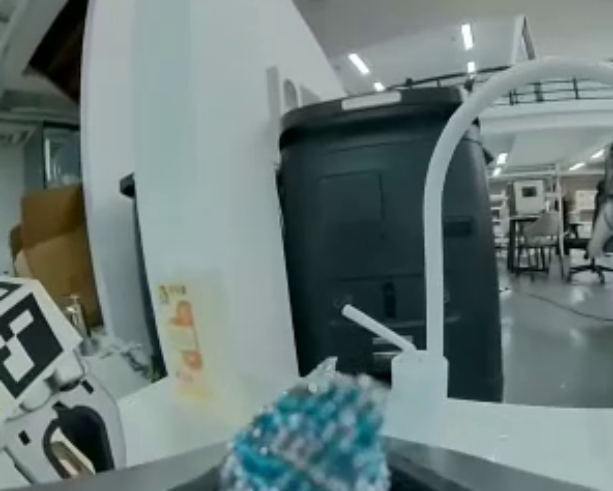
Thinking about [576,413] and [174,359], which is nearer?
[576,413]

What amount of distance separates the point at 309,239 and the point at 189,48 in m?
0.49

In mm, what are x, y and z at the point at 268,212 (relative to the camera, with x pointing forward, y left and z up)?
(714, 87, 76)

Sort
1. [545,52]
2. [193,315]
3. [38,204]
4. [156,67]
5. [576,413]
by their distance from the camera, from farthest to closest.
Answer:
[545,52] > [38,204] > [156,67] > [193,315] > [576,413]

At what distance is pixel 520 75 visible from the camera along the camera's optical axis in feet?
0.58

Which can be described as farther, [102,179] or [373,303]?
[102,179]

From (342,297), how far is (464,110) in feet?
1.92

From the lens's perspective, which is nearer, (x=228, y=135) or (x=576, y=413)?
(x=576, y=413)

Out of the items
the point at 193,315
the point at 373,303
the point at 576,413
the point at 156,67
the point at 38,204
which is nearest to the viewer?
the point at 576,413

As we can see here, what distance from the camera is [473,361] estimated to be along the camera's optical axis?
0.69 metres

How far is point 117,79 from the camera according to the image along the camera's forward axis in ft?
4.25

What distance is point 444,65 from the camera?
494.1cm

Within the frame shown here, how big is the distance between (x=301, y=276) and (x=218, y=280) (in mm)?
362

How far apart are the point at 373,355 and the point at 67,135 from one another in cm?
238.5

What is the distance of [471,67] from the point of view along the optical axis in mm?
4809

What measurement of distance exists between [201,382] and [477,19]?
6278 mm

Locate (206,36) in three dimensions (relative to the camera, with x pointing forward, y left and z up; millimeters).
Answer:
(560, 200, 417)

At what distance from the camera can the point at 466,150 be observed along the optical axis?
67.3 centimetres

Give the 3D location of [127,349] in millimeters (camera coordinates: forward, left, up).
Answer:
(683, 442, -243)

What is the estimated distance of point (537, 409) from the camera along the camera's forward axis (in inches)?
10.43

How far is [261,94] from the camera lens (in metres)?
0.72

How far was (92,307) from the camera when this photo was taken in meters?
1.35

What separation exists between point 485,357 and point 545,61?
725 millimetres
